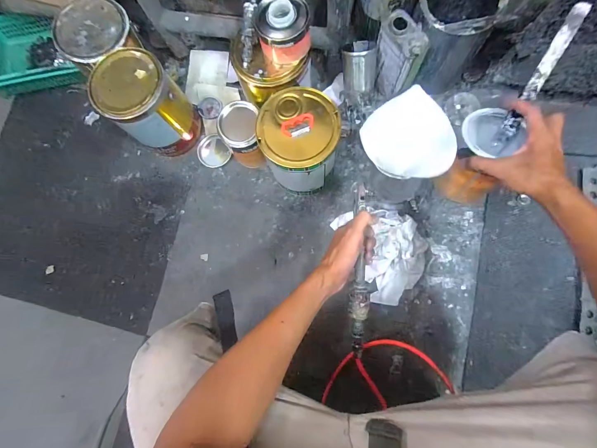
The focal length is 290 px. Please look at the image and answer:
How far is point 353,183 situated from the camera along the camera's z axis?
728 mm

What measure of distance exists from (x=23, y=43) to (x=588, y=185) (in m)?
1.48

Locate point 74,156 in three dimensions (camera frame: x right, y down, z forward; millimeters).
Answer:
(-609, -185, 797)

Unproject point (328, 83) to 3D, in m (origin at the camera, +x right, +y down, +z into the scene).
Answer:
(0.080, -0.371, 0.772)

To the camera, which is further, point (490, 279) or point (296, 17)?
point (490, 279)

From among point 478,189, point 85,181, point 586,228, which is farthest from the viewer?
point 85,181

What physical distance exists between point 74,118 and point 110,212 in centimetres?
33.5

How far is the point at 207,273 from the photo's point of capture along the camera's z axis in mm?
718

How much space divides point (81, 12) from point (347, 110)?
60.5cm

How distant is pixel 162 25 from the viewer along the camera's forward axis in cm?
69.4

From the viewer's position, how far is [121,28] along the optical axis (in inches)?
24.37

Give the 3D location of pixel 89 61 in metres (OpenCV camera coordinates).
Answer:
(-0.432, -0.336, 0.605)

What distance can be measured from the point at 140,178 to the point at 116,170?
0.07 metres

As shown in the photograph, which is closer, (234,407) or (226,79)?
(234,407)

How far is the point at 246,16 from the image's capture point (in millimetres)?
551

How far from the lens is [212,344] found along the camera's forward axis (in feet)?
1.20

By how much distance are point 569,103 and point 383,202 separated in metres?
0.49

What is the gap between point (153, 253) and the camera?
73.8cm

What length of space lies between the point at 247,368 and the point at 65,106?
958 millimetres

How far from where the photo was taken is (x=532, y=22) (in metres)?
0.56

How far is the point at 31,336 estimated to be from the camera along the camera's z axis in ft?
2.92

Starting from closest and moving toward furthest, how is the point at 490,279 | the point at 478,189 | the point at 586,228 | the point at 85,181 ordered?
the point at 586,228, the point at 478,189, the point at 490,279, the point at 85,181

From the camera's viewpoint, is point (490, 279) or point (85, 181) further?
point (85, 181)
